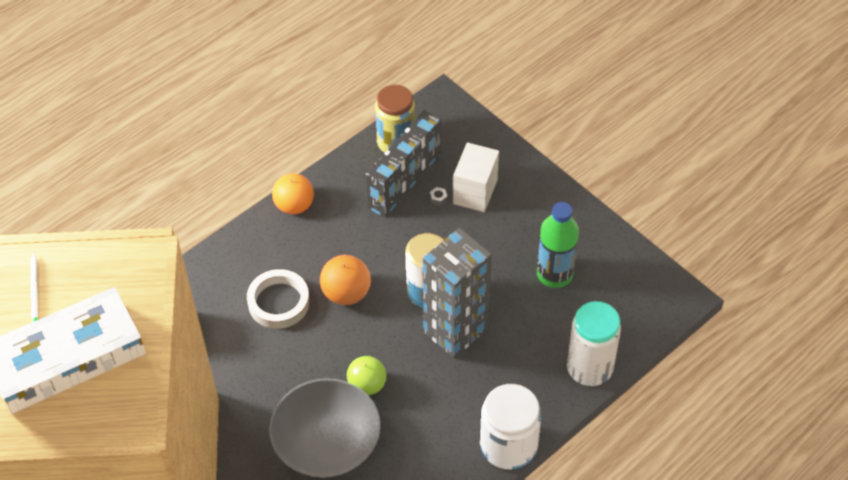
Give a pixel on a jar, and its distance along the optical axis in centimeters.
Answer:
(593, 343), 218.1 centimeters

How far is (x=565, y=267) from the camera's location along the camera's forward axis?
2344 millimetres

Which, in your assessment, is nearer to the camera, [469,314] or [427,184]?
[469,314]

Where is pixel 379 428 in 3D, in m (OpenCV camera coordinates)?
(-0.066, 0.281, 2.194)

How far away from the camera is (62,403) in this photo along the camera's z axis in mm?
1776

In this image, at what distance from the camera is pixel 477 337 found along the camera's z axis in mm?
2330

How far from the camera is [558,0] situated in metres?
4.037

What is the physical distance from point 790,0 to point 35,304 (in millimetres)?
2741

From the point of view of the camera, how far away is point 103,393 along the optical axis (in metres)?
1.784

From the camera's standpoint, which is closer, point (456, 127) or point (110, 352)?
point (110, 352)

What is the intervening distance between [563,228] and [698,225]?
54.82 inches

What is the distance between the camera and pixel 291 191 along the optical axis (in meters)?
2.432

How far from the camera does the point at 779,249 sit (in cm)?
354.8

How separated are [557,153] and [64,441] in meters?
2.172

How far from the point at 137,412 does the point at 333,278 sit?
23.87 inches

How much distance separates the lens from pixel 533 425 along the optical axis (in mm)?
2119

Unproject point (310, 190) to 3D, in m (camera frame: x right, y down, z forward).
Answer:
(-0.189, -0.082, 2.450)

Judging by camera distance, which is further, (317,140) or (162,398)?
(317,140)

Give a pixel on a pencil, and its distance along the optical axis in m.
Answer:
[34, 288], 1.865 m
